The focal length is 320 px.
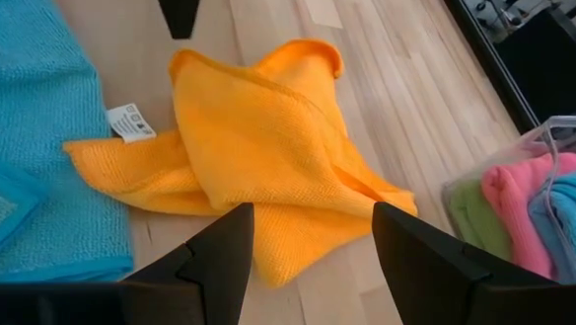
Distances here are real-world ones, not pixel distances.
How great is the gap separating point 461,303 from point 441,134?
329 millimetres

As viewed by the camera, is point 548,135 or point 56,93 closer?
point 56,93

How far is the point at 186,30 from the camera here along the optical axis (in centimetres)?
17.9

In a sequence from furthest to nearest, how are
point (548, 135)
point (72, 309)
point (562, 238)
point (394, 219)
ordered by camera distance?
point (548, 135) → point (562, 238) → point (394, 219) → point (72, 309)

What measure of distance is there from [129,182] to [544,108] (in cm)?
229.1

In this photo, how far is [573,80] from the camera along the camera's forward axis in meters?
1.687

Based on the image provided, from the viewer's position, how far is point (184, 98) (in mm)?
195

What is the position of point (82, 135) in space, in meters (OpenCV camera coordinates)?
(-0.118, -0.015, 0.183)

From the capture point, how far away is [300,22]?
0.335 metres

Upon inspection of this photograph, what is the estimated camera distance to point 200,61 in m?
0.196

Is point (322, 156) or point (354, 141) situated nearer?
point (322, 156)

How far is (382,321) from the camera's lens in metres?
0.226

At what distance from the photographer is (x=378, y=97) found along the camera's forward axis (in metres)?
0.337

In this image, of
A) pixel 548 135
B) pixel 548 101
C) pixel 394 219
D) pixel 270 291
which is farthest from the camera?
pixel 548 101

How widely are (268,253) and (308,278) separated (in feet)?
0.199

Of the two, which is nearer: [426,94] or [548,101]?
[426,94]

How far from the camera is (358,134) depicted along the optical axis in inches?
11.75

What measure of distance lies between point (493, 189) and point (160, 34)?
0.997 ft

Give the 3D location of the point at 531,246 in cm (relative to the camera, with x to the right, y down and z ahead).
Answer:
(18.9, 6.5, 24.6)

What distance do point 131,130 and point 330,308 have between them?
0.176 meters

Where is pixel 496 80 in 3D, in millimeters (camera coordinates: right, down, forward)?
(308, -121, 466)

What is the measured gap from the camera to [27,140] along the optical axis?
17.0 cm

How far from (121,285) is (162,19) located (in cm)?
27.4
